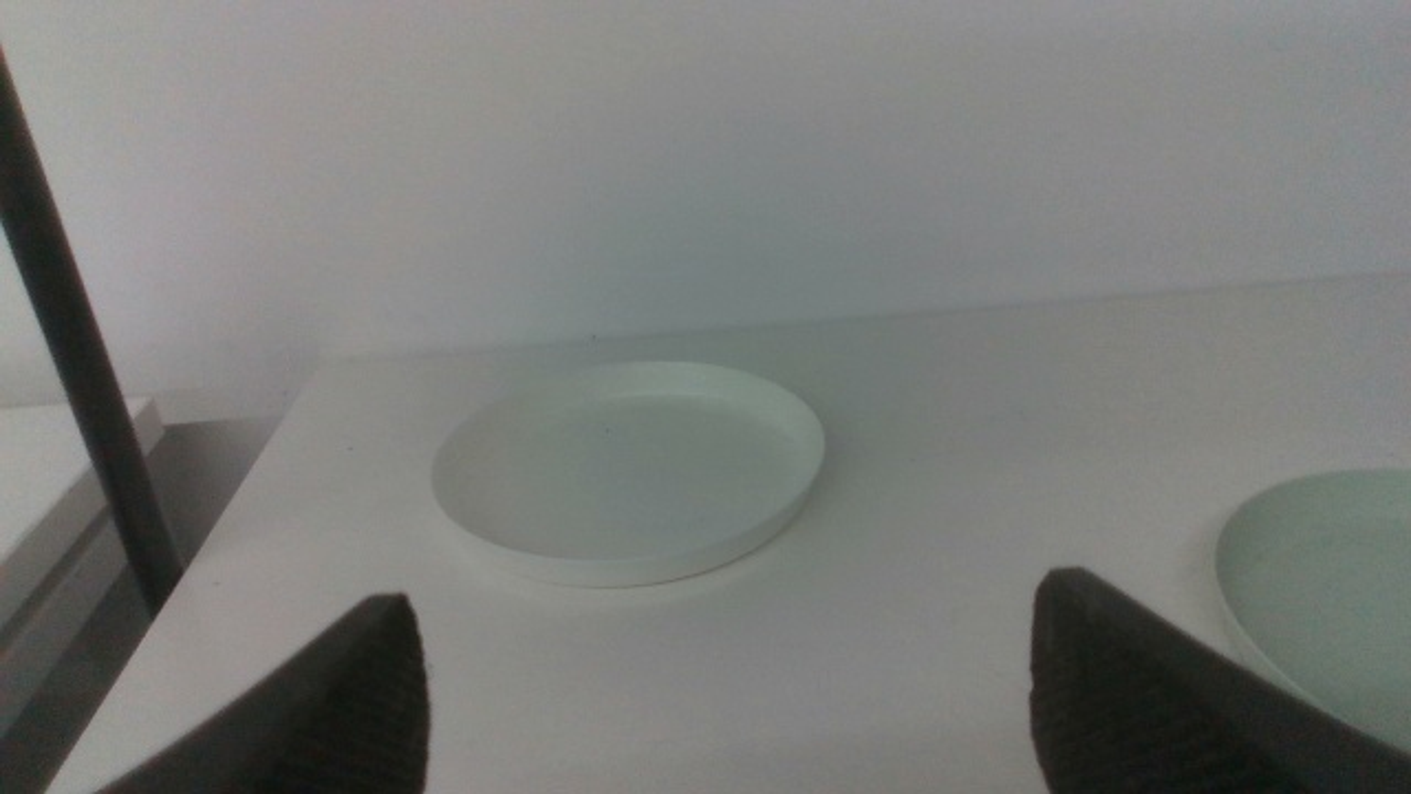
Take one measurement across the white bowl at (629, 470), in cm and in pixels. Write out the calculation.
True size ≈ 18.1 cm
Edges: (432, 491), (823, 459)
Apparent size = sqrt((823 - 432)^2 + (491 - 459)^2) = 392 px
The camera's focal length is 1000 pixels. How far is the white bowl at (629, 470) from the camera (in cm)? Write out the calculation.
Distance = focal length * true size / apparent size = 1000 * 18.1 / 392 = 46.2 cm
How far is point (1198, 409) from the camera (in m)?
0.516
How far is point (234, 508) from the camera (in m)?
0.485
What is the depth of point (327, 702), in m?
0.091
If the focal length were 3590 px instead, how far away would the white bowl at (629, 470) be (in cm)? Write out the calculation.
Distance = focal length * true size / apparent size = 3590 * 18.1 / 392 = 165.8 cm
